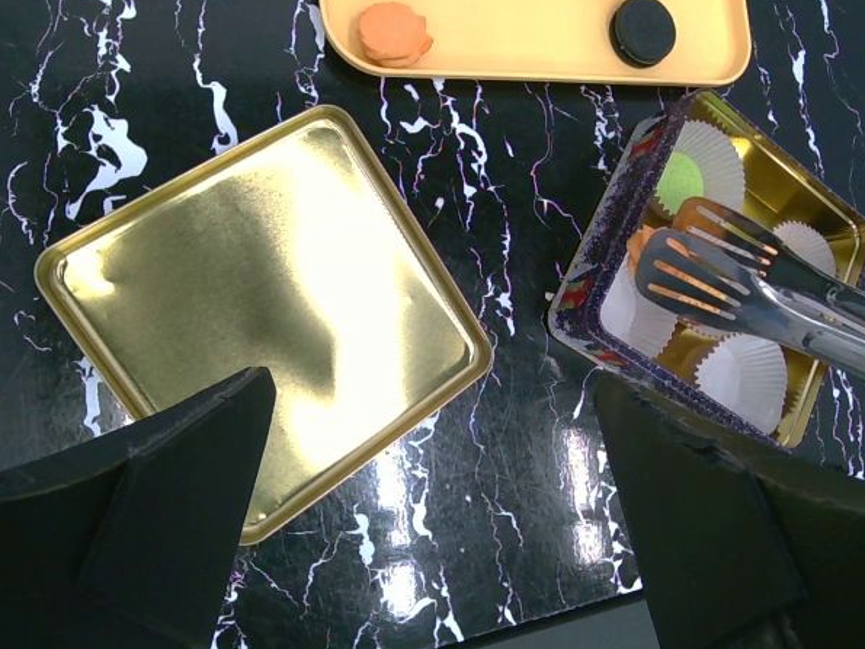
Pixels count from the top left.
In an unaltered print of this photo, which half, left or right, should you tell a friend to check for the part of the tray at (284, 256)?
left

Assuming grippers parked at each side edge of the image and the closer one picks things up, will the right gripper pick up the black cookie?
yes

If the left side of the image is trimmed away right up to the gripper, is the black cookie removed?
no

